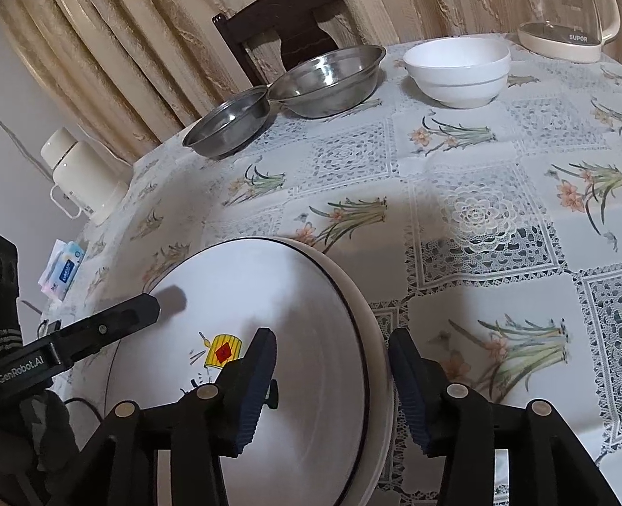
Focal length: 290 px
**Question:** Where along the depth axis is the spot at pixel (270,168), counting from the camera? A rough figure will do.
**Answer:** About 31cm from the camera.

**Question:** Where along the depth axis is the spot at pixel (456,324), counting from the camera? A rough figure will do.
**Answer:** About 13cm from the camera.

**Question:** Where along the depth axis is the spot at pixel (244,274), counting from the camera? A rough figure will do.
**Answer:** About 18cm from the camera.

